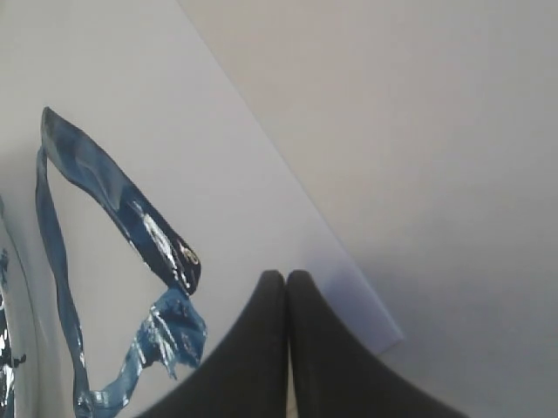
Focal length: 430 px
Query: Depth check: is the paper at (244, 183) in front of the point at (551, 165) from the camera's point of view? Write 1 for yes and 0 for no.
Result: 0
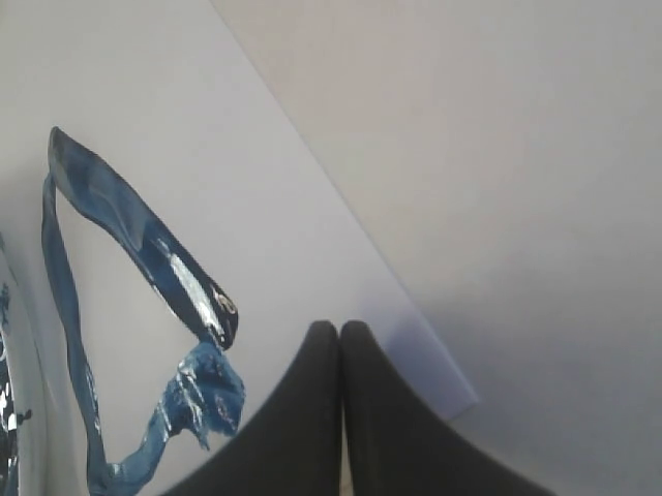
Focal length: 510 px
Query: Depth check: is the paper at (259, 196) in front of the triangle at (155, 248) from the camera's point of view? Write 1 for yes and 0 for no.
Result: 1
